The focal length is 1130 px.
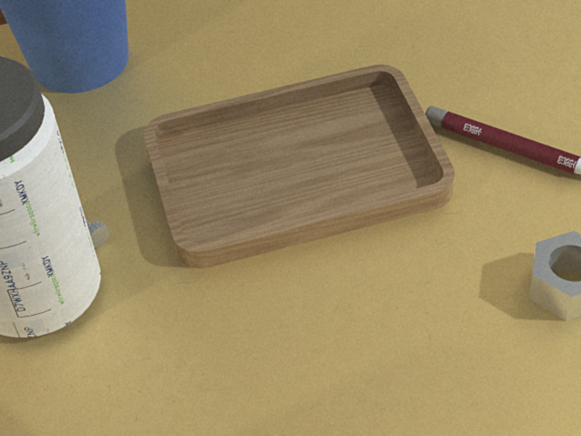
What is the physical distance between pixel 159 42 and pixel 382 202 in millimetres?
216

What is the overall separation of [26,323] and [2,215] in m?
0.081

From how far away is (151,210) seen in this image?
25.52 inches

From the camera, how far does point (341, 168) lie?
25.87 inches

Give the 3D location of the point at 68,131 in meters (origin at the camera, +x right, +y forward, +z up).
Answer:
(-0.137, 0.697, 0.054)

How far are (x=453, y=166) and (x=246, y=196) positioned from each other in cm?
12.2

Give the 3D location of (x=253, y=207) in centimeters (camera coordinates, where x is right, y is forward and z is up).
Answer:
(-2.1, 64.1, 0.6)

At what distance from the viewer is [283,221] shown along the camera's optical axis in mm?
633

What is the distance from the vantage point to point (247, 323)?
0.591 metres

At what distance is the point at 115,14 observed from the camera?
0.691 metres

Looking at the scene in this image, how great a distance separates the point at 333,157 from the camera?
2.177ft

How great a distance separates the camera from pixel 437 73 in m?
0.711

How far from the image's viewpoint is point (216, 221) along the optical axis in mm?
636

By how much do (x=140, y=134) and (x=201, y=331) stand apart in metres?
0.157

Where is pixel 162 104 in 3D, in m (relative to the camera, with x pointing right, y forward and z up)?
(-0.080, 0.708, 0.071)

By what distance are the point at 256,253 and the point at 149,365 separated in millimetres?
89

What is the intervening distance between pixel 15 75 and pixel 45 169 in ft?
0.147

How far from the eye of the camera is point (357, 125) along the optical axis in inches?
26.76
